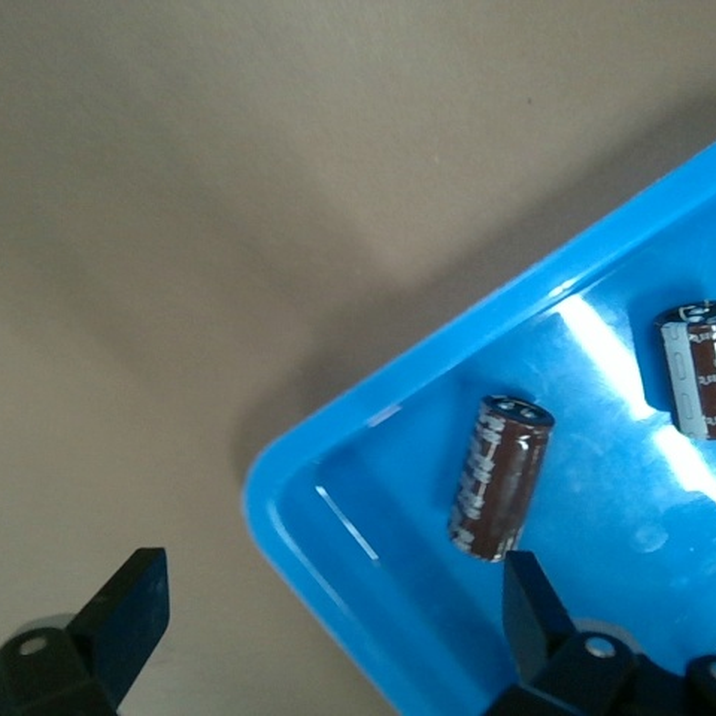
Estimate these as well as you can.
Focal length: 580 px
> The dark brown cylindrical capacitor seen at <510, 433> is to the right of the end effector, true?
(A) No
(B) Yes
B
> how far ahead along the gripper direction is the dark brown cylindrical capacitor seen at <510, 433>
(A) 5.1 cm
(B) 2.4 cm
A
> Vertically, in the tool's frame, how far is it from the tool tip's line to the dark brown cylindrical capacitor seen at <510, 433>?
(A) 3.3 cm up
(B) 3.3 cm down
A
